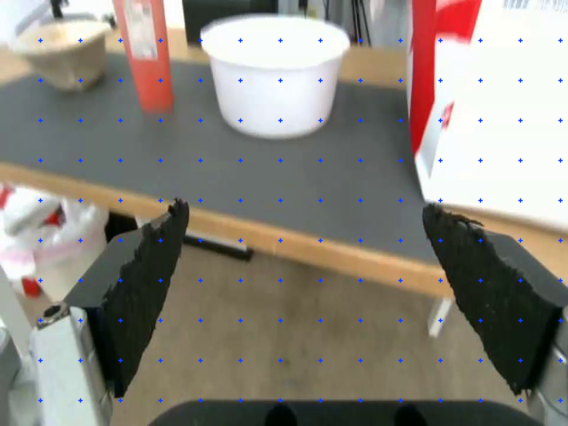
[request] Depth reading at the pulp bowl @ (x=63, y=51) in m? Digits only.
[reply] 0.480
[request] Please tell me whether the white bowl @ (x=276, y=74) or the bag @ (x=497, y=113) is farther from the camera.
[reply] white bowl
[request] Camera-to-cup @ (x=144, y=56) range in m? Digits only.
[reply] 0.446
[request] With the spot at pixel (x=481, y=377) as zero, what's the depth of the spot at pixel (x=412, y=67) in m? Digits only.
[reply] -0.668
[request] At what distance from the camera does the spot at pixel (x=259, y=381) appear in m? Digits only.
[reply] 0.991
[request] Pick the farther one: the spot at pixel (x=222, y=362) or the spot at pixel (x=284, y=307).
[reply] spot at pixel (x=284, y=307)
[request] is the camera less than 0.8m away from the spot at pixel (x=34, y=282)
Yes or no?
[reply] no
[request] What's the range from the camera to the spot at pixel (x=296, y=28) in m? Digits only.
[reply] 0.543
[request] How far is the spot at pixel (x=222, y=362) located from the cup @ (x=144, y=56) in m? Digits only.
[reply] 0.829
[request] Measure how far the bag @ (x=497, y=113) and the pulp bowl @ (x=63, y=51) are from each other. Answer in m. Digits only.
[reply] 0.631
